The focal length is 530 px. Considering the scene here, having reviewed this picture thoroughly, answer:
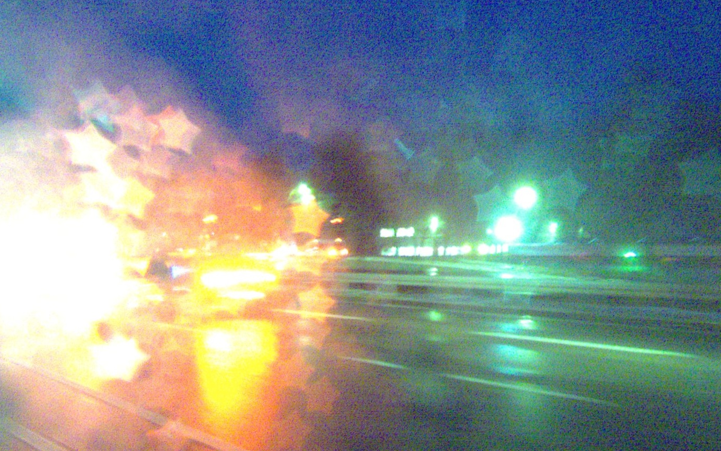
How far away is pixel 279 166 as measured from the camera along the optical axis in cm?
4329

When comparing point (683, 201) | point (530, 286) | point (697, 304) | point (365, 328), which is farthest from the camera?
point (683, 201)

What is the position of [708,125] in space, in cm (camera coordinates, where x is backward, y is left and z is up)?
(-3672, -2325, 644)

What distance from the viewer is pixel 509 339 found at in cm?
920

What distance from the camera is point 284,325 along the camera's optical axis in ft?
35.4

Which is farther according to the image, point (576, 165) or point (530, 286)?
point (576, 165)

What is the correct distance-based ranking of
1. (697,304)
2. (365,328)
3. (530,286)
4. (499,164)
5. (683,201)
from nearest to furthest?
(365,328) → (697,304) → (530,286) → (683,201) → (499,164)

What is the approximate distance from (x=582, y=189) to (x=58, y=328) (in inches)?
943

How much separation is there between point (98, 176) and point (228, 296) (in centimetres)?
2813

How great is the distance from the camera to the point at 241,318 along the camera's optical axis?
11.9 m

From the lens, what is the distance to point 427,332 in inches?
393

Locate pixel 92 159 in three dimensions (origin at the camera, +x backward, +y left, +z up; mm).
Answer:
(-35106, 18068, 4312)

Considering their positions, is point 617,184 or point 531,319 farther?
point 617,184

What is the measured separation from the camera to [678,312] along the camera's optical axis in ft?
38.4

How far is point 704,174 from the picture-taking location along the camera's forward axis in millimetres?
37633

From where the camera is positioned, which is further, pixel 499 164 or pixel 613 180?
pixel 499 164

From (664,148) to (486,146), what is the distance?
2042cm

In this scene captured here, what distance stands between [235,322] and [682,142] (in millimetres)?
34475

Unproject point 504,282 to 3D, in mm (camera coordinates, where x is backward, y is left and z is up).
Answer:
(-13658, -3662, -1438)

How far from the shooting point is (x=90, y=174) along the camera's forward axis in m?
34.7

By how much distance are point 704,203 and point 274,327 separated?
36742 millimetres

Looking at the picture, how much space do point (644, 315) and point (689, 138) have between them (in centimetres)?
3149

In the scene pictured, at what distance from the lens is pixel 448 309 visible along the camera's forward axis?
14.3m
